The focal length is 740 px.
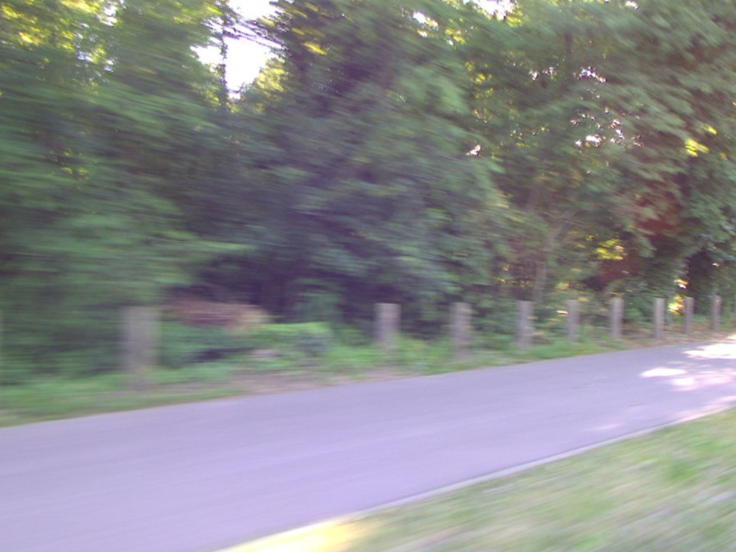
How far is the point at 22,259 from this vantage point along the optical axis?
9.22 m

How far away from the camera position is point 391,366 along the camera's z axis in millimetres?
9783

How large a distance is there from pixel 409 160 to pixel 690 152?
26.9 feet

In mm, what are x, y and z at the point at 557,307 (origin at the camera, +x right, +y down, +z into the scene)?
(3650, 597, 14864)

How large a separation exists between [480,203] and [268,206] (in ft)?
12.2

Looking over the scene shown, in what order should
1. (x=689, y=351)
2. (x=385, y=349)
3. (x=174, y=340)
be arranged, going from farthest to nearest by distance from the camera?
(x=689, y=351) > (x=385, y=349) > (x=174, y=340)

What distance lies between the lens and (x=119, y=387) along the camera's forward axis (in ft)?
23.7

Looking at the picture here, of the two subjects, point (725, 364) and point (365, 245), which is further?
point (725, 364)

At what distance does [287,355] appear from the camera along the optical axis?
9113 mm

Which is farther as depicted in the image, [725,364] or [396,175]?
[725,364]

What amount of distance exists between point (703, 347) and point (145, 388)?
11278mm

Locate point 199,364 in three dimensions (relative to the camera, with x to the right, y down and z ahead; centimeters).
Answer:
(-204, 103, 876)

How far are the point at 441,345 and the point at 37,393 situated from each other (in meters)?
6.54

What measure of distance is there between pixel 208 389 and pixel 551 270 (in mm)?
9303

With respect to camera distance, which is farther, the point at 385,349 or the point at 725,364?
the point at 725,364

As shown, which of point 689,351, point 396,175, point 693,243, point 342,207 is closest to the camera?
point 396,175

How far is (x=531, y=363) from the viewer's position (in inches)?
441

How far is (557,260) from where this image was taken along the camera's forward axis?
55.2 ft

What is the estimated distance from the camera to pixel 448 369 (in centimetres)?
1025

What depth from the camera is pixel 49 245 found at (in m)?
7.99

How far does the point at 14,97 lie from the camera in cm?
954

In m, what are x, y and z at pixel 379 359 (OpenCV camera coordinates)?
(0.13, 1.07, 9.83)

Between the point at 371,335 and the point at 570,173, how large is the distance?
6.69 m
